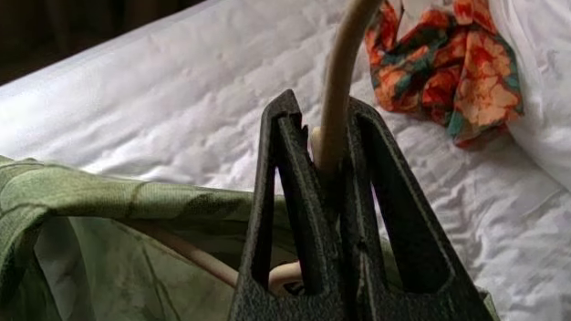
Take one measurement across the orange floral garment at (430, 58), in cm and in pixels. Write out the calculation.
Real size ≈ 23.1 cm
Endpoints: (374, 86), (495, 27)
Size in the image = √((495 − 374)² + (86 − 27)²) = 135 px
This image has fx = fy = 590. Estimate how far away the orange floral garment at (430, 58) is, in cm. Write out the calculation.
Distance from the camera = focal length × real size / size in the image = 590 × 23.1 / 135 = 101.0 cm
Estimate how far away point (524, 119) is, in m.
0.945
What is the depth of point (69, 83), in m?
0.959
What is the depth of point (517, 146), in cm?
99.0
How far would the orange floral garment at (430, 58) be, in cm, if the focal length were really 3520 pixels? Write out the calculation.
Distance from the camera = focal length × real size / size in the image = 3520 × 23.1 / 135 = 602.3 cm
